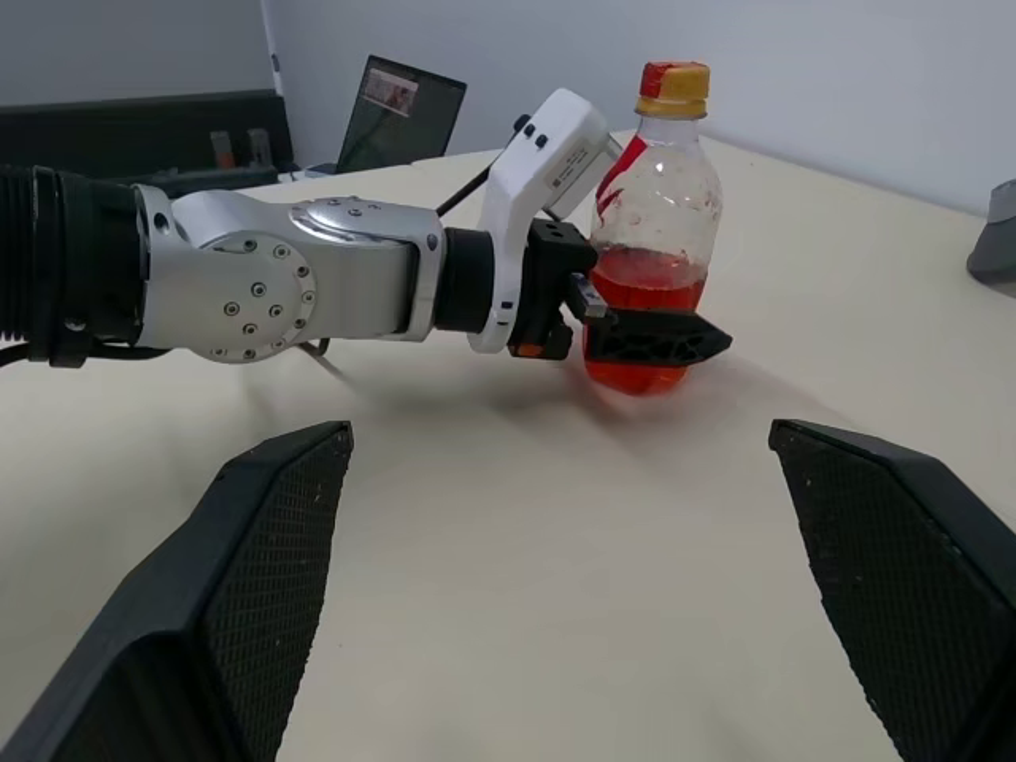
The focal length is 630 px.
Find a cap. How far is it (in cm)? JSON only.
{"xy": [675, 86], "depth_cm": 26.2}
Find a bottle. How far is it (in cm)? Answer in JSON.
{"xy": [661, 197], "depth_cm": 27.9}
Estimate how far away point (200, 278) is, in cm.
22.6
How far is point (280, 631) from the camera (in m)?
0.07
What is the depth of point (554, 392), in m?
0.35
